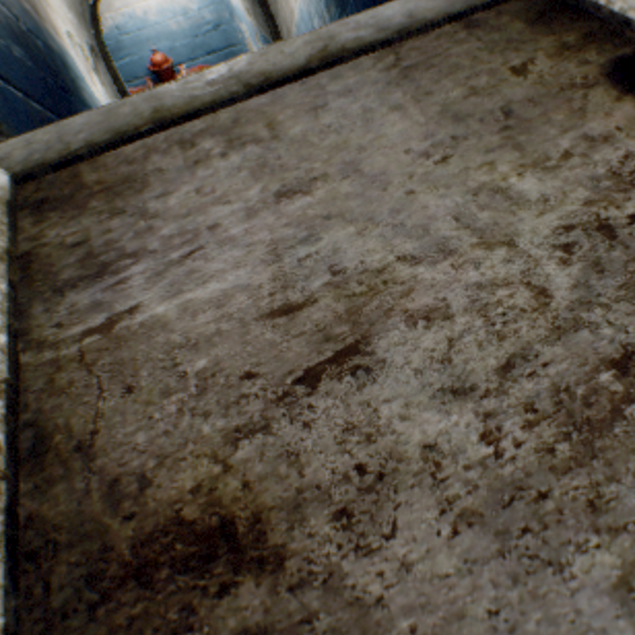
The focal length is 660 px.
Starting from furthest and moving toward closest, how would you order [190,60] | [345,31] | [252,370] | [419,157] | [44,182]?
[190,60], [345,31], [44,182], [419,157], [252,370]

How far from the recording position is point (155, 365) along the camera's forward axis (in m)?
1.17

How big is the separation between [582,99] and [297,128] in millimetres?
670

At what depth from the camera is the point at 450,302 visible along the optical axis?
1073mm

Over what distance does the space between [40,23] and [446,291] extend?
3703 millimetres

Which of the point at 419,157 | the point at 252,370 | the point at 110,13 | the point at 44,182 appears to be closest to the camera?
the point at 252,370

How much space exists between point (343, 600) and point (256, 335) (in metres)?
0.48

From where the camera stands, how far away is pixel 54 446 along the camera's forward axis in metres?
1.11

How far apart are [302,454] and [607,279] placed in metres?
0.55

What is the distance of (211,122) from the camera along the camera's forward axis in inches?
68.0

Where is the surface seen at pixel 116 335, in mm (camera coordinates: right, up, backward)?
(-344, -27, -1254)

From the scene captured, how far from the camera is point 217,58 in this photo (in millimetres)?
10234

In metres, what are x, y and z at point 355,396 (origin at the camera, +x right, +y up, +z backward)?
(0.06, -0.12, -1.00)

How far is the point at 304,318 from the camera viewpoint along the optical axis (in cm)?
115

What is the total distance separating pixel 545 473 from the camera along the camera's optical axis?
826mm

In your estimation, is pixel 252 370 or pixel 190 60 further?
pixel 190 60

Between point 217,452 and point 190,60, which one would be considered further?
point 190,60

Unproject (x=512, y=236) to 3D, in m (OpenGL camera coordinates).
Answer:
(0.35, 0.15, -1.14)

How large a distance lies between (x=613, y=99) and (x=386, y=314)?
75 centimetres

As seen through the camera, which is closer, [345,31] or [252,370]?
[252,370]

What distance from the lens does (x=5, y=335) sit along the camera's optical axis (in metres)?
1.28

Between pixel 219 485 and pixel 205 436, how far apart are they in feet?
0.31

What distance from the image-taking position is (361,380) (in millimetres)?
1018
